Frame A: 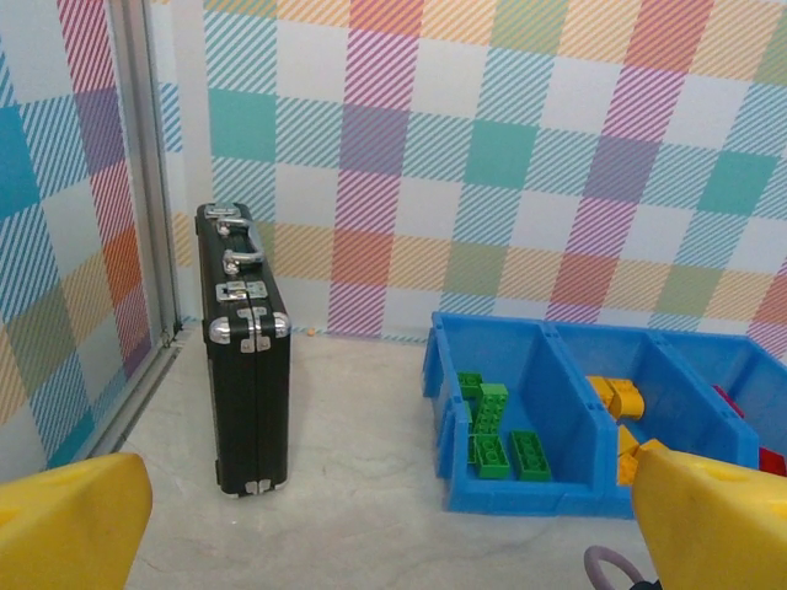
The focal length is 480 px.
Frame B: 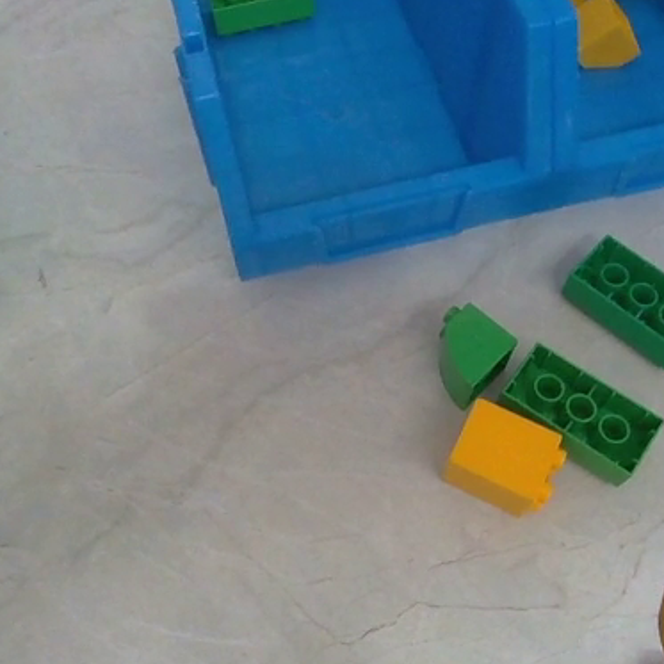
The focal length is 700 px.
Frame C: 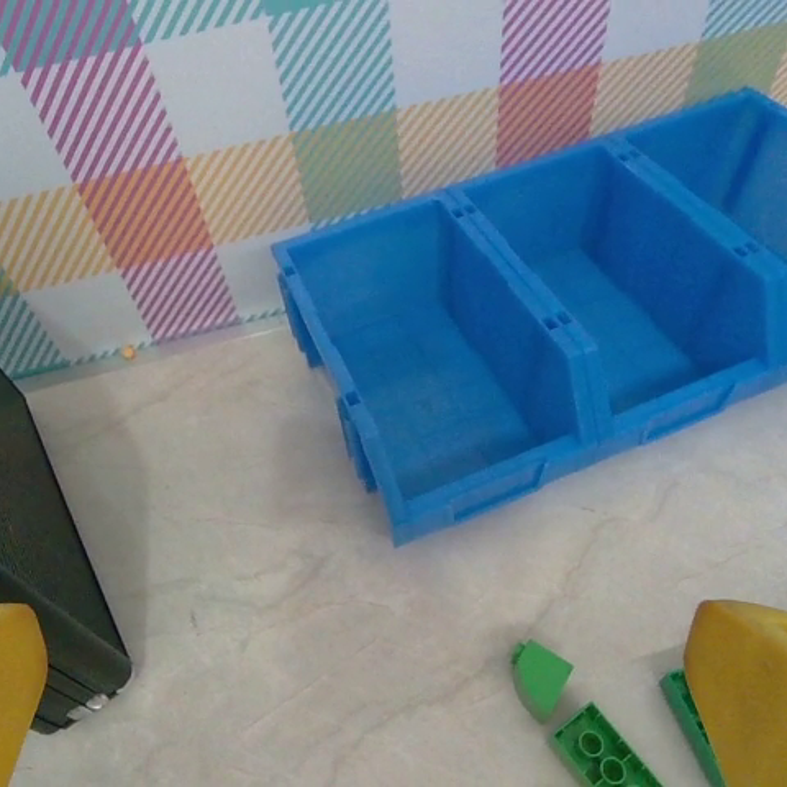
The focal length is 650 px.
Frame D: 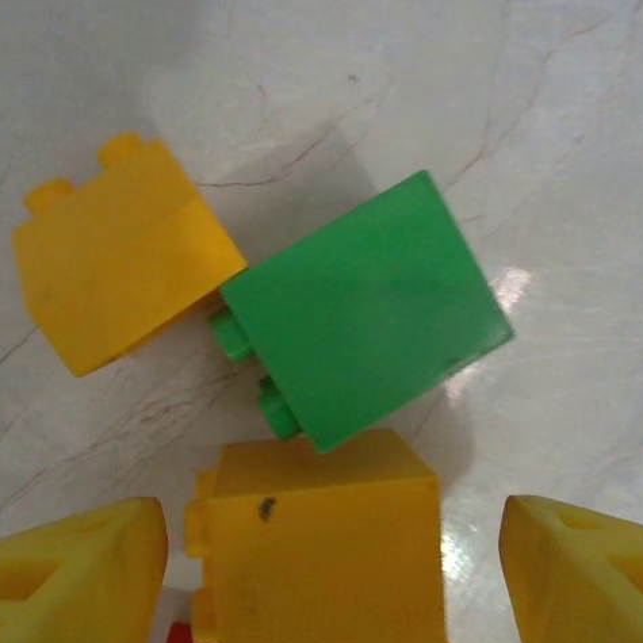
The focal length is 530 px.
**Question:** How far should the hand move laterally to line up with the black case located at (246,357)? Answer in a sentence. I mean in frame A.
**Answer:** The sideways correction needed to align the end effector with the black case located at (246,357) is 11.3 cm left.

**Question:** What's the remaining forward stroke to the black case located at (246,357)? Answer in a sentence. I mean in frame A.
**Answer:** The approach depth from the fingertips to the black case located at (246,357) is about 26.1 cm.

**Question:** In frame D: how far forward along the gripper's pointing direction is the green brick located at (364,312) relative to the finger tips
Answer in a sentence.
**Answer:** The along-axis distance from the fingertips to the green brick located at (364,312) works out to 0.9 cm.

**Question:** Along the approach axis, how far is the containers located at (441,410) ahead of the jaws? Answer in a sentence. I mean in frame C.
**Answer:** Measured along the approach axis, the fingertips are short of the containers located at (441,410) by 40.2 cm.

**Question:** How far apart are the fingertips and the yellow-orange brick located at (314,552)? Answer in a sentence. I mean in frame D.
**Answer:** The straight-line distance between the gripper tips and the yellow-orange brick located at (314,552) is 0.7 cm.

